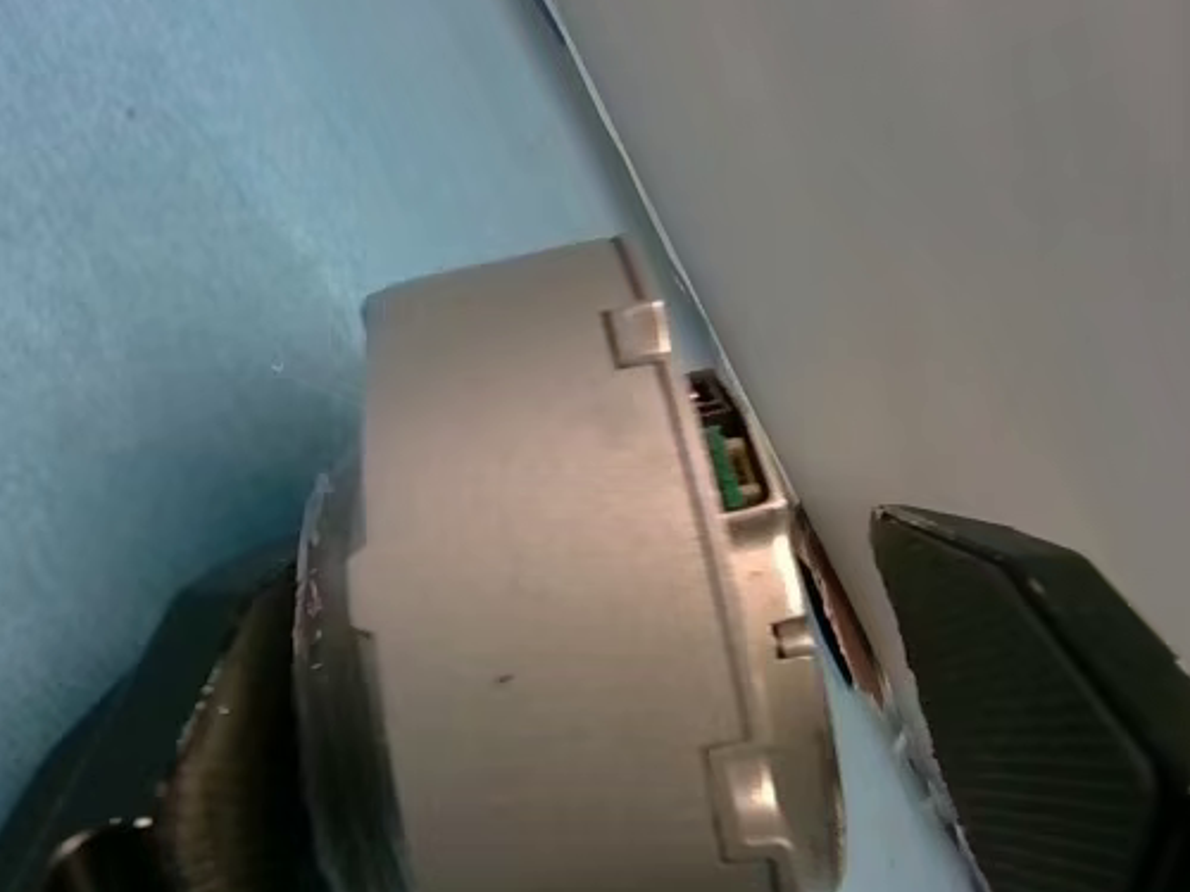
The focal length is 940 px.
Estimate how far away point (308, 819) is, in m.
0.083
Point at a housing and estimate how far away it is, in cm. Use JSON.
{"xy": [555, 633], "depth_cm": 7.4}
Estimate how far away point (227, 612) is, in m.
0.078
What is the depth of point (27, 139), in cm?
11.0
